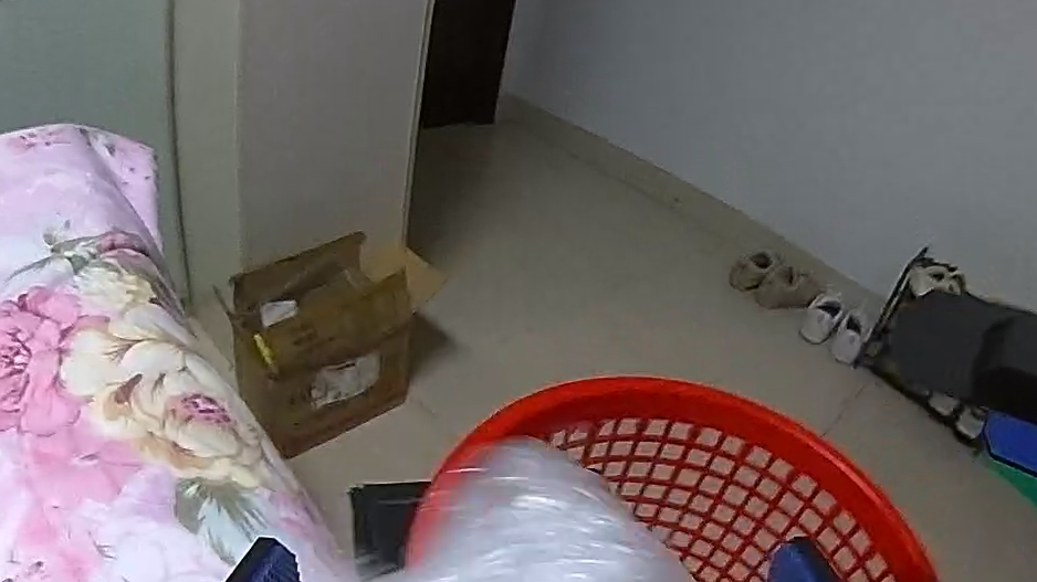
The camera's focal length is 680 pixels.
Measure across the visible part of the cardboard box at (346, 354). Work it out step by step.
Physical span ~ 29.5 cm
Edges: (306, 252), (372, 417)
Apparent span = sqrt((372 - 306)**2 + (417 - 252)**2) = 178 px
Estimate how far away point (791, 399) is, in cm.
142.0
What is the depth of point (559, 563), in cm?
16.0
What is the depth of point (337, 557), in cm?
20.0
